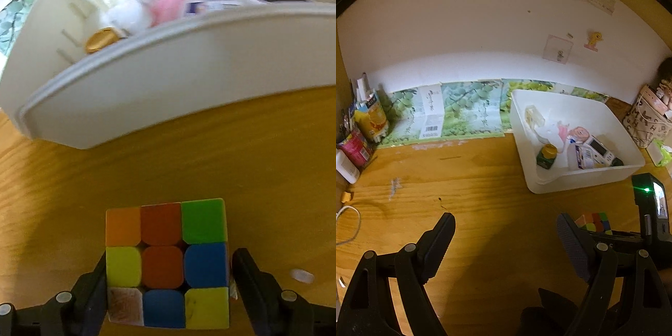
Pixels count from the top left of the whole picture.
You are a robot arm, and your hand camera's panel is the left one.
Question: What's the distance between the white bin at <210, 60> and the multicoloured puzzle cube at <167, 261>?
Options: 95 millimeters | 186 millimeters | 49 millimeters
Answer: 95 millimeters

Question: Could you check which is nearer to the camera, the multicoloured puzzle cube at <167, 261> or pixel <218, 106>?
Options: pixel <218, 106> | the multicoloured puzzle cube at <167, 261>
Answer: the multicoloured puzzle cube at <167, 261>

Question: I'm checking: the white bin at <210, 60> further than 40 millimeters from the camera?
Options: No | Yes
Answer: Yes

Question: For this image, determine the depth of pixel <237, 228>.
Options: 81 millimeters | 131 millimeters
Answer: 131 millimeters

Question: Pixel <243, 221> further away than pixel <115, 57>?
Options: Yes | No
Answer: Yes

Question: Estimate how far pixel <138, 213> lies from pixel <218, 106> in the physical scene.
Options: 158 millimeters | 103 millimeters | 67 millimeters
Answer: 103 millimeters

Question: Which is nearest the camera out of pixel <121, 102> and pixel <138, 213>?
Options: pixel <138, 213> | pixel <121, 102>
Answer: pixel <138, 213>

